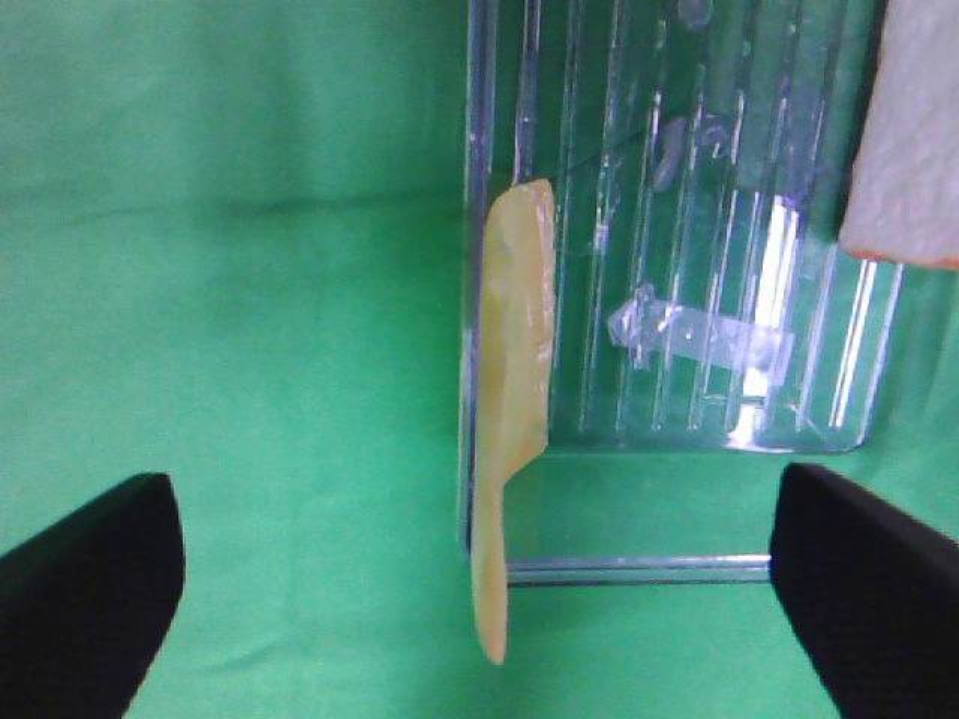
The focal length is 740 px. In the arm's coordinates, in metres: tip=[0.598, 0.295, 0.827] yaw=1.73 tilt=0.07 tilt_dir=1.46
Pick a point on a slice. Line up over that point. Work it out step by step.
Slice: pixel (904, 198)
Where the gripper would land: (449, 313)
Offset right in the picture ≈ 0.107 m
Offset up in the picture ≈ 0.038 m
Picture right, in the arm's axes = (cos(yaw), sin(yaw)) = (cos(1.73), sin(1.73)) = (-0.159, 0.987)
Picture up, in the arm's axes = (-sin(yaw), cos(yaw)) = (-0.987, -0.159)
Move = offset right × picture right + offset up × picture up = 0.107 × (-0.159, 0.987) + 0.038 × (-0.987, -0.159) = (-0.055, 0.100) m
Target = tip + move = (0.598, 0.295) + (-0.055, 0.100) = (0.543, 0.395) m
Length of the move = √((-0.055)² + 0.100²) = 0.114 m
Lined up before moving (within 0.02 m)? 0.114 ≥ 0.02, so no
